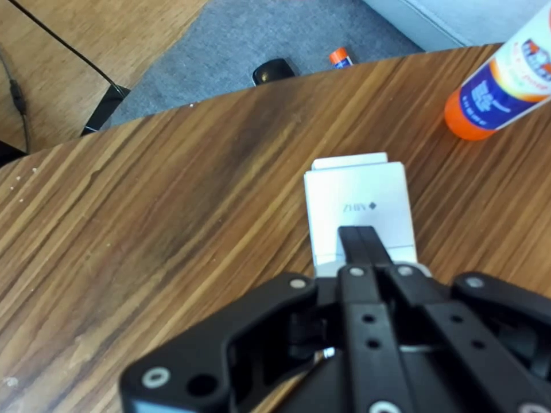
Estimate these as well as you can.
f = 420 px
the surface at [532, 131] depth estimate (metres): 0.199
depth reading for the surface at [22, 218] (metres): 0.195
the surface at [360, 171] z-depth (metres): 0.181
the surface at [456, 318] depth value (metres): 0.096
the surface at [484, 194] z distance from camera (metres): 0.194
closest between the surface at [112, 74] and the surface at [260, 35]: surface at [260, 35]
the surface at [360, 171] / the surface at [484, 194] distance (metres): 0.062
